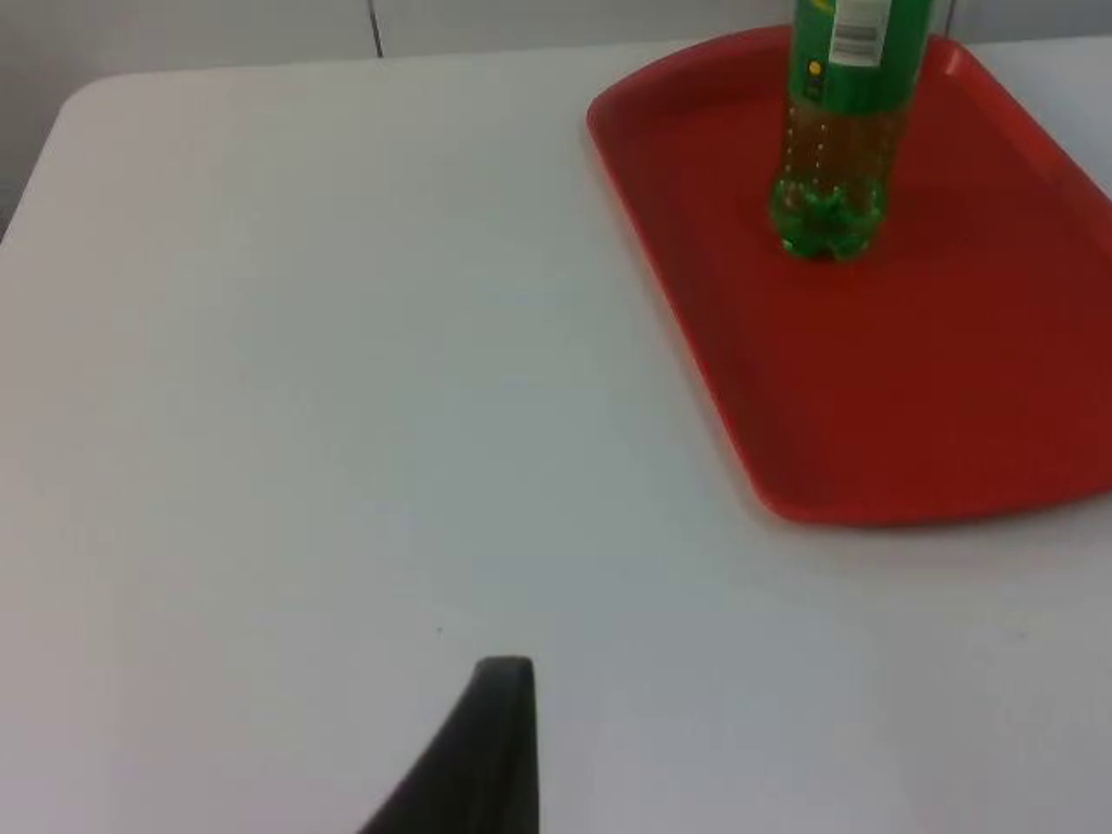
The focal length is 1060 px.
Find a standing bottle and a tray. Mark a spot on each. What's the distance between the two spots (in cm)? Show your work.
Standing bottle: pixel (834, 122), depth ≈ 52.3 cm
Tray: pixel (906, 435), depth ≈ 50.6 cm
Offset across the image ≈ 15.5 cm
Depth offset = 52.3 - 50.6 = 1.7 cm
Straight-line distance = √(offset across the image² + depth offset²) = √(15.5² + 1.7²) = 15.6 cm
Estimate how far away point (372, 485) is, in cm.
49.8
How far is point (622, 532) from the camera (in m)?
0.475
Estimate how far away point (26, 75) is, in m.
0.733
